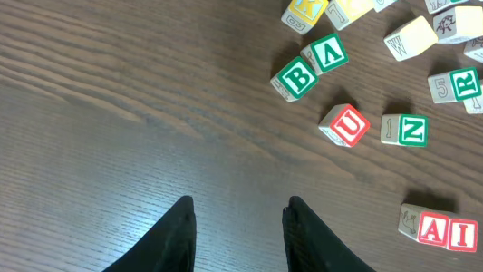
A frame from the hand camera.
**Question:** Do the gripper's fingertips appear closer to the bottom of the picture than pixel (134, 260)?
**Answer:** No.

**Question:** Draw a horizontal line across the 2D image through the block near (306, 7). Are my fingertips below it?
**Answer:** Yes.

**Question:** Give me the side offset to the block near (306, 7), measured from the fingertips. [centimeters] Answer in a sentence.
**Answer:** The arm's lateral step to align the jaws with the block near (306, 7) is 6.5 cm right.

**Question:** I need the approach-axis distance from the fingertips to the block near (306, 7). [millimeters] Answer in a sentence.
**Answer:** In the gripper's forward direction, the gap from the tips to the block near (306, 7) measures 219 mm.

